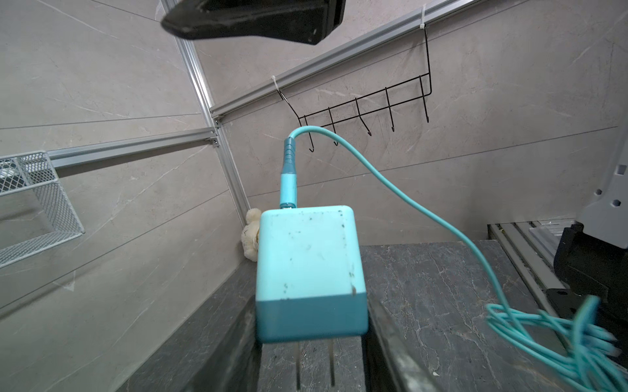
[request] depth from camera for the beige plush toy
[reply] 71.0 cm
